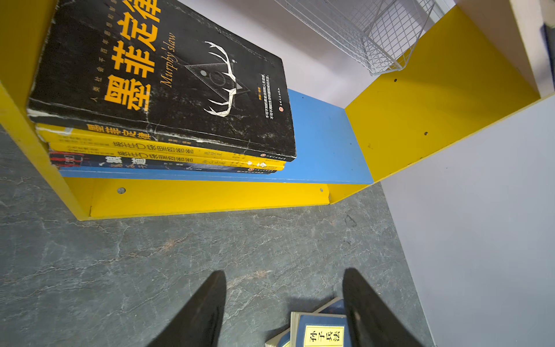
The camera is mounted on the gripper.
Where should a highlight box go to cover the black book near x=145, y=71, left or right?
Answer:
left
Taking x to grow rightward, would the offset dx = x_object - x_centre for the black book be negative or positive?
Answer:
negative
